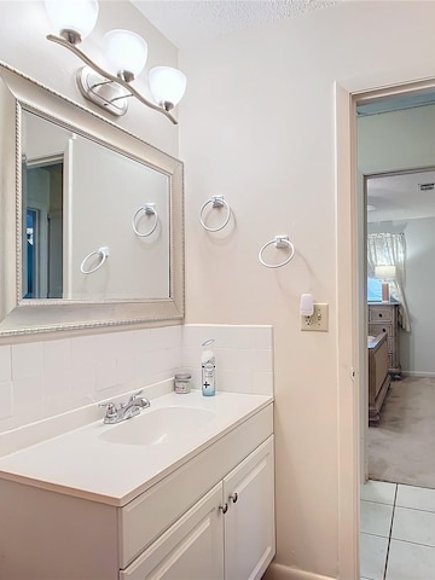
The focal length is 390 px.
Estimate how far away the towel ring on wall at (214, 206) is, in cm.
175.1
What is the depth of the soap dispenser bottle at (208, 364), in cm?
167.7
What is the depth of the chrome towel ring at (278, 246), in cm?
163.7
